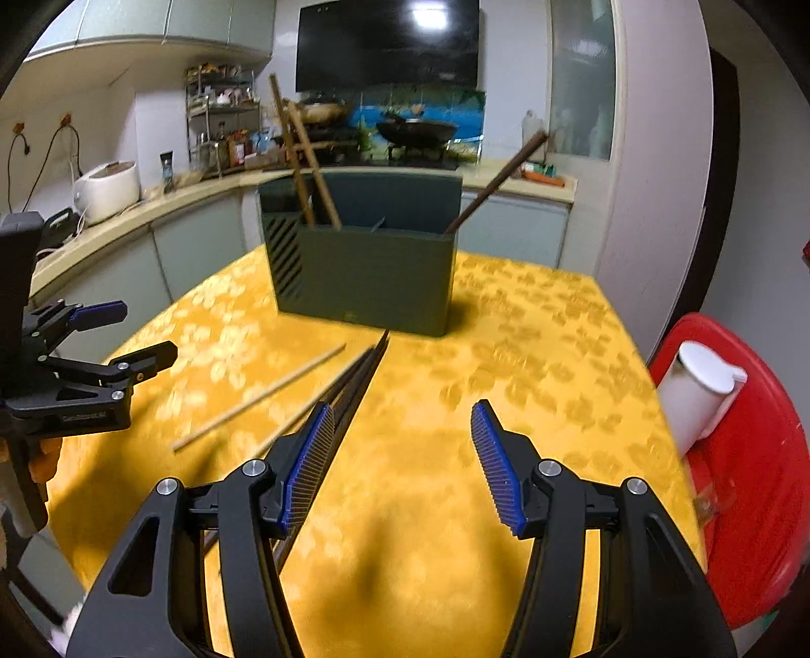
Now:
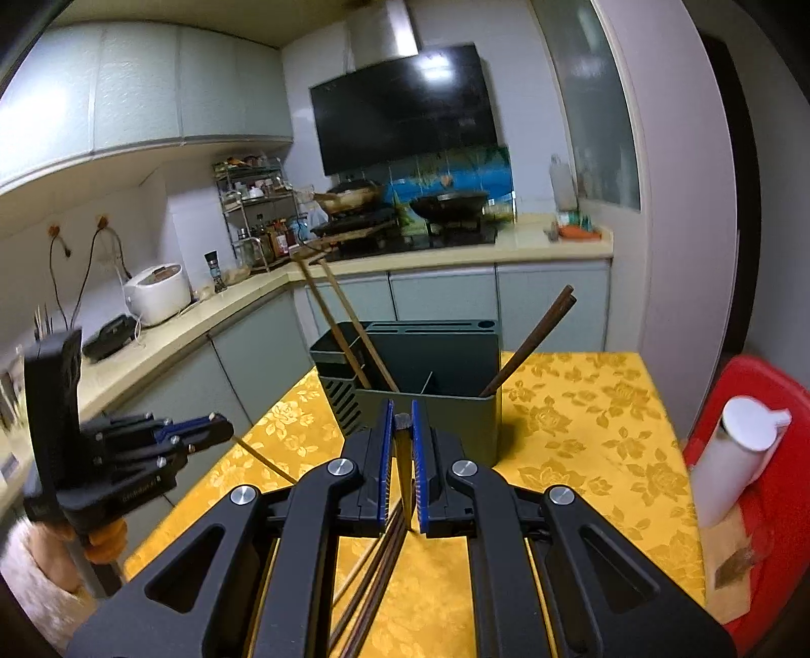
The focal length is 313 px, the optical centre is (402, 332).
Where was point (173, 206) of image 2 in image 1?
[139, 104]
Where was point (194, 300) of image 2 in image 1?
[141, 199]
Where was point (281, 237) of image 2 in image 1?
[239, 146]
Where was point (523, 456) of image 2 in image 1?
[474, 333]
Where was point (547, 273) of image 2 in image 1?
[504, 205]
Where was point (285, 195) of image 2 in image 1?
[251, 107]
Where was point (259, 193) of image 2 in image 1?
[227, 100]
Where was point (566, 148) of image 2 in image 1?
[544, 105]
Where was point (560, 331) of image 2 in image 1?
hidden
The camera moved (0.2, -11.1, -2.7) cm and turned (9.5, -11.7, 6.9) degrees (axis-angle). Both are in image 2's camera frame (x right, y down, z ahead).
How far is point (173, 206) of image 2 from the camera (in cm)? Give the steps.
In image 1: (139, 104)
Lens distortion: too large to triangulate
Depth by eye ≈ 98.2 cm
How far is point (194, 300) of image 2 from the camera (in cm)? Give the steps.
In image 1: (141, 199)
Lens distortion: too large to triangulate
Depth by eye ≈ 109.9 cm
